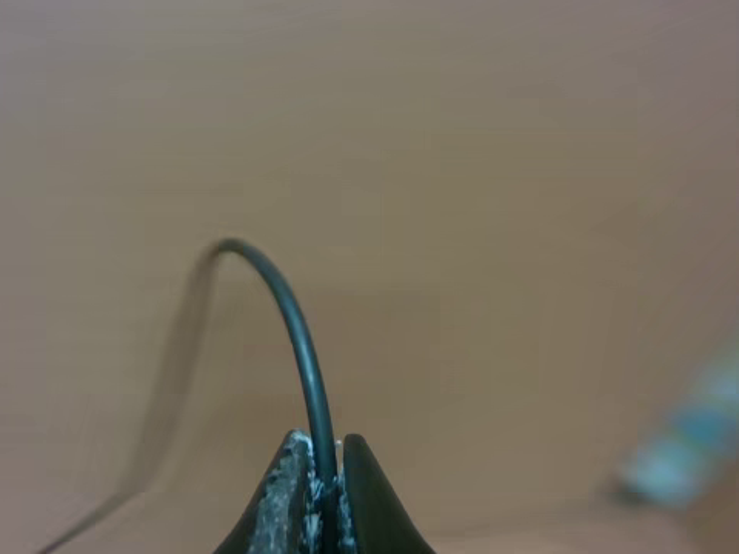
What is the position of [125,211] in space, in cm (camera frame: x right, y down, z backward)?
(-11.8, -3.2, -23.4)

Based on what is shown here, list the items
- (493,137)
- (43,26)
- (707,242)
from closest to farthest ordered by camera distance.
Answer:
(43,26), (493,137), (707,242)

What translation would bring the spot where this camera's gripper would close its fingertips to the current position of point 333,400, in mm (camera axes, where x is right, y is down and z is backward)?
(-19, 52, -253)

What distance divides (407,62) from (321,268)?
11.6cm

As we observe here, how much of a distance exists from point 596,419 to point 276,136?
14.79 inches

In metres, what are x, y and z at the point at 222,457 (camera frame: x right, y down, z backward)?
(-0.107, 0.131, -0.355)

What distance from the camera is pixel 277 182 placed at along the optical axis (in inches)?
9.65

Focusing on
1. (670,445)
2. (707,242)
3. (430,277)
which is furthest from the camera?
(670,445)

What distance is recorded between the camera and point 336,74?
0.222 meters

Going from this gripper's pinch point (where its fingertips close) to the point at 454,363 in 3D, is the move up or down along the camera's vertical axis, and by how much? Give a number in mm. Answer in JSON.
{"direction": "down", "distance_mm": 27}

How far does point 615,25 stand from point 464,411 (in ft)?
0.897

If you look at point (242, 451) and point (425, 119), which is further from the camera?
point (242, 451)

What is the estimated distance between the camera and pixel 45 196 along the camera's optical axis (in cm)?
22.0

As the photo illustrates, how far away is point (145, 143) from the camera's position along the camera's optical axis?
8.60 inches

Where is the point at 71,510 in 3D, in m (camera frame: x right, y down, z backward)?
(-0.218, 0.171, -0.349)

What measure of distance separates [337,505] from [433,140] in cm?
21.0

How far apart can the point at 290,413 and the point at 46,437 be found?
157 millimetres

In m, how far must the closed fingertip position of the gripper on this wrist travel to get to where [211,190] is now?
0.178

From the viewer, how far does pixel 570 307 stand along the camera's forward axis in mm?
353

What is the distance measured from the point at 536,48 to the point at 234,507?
37.9 centimetres

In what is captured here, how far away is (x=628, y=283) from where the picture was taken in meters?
0.354

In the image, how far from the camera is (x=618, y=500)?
55.3cm

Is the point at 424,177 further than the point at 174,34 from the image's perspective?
Yes

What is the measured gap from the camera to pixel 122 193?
9.01 inches

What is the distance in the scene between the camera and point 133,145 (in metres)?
0.217

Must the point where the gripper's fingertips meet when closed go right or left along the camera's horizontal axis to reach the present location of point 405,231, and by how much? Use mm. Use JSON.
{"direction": "right", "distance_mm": 26}
